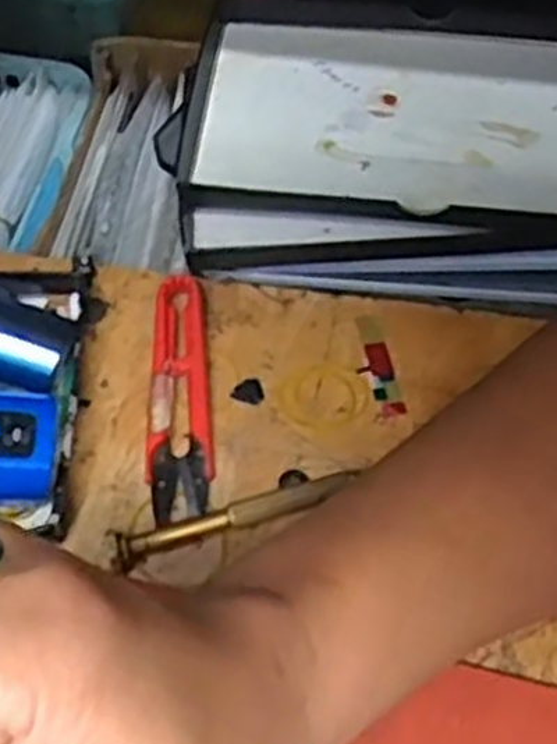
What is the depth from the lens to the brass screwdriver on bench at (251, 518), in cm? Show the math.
Edge pixels: (114, 544), (358, 474)
Real size across the view ≈ 8.9 cm
Size in the image = √((358 − 114)² + (544 − 474)²) = 254 px
Focal length ≈ 1000 px
Distance = focal length × real size / size in the image = 1000 × 8.9 / 254 = 35.0 cm
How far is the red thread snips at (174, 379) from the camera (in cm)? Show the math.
Edge pixels: (171, 275), (169, 524)
Real size across the view ≈ 9.4 cm
Size in the image = √((171 − 169)² + (524 − 275)²) = 249 px
Distance = focal length × real size / size in the image = 1000 × 9.4 / 249 = 37.8 cm
